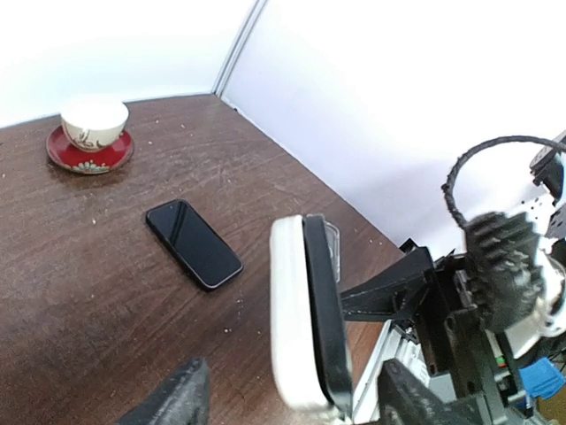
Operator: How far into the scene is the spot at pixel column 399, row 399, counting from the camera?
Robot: About 6.8 cm.
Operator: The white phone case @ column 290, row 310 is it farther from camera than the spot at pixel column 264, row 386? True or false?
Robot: False.
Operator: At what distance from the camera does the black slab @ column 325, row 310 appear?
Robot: About 8.7 cm.
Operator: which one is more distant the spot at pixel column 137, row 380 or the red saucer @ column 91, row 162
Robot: The red saucer @ column 91, row 162.
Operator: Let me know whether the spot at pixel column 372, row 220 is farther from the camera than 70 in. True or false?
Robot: False.
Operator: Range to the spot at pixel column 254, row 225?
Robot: About 49.9 cm.
